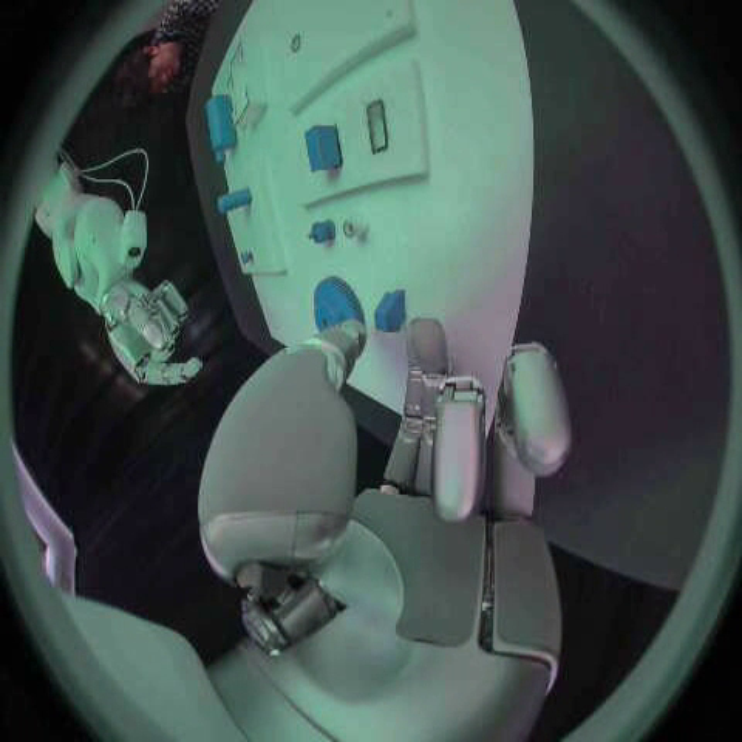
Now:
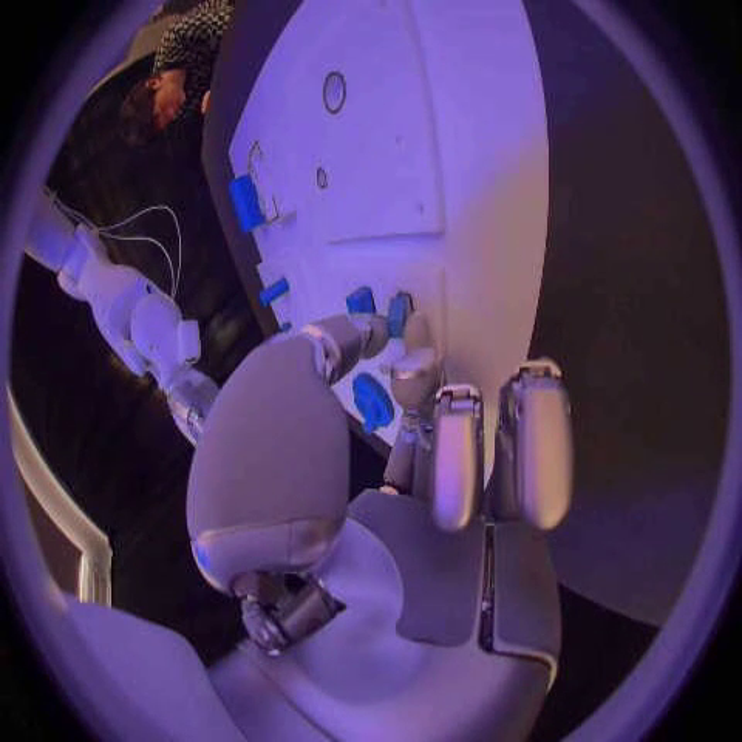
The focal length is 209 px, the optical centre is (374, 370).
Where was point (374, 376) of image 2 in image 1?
[339, 275]
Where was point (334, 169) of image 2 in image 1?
[309, 30]
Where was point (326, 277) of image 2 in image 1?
[290, 156]
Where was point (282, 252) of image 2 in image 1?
[248, 165]
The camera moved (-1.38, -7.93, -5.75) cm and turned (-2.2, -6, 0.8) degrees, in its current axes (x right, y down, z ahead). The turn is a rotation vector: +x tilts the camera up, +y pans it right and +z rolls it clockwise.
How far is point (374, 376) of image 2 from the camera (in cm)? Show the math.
In image 1: (339, 275)
Lens distortion: too large to triangulate
Depth ≈ 23.3 cm
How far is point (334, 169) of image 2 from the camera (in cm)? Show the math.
In image 1: (309, 30)
Lens distortion: too large to triangulate
Depth ≈ 11.7 cm
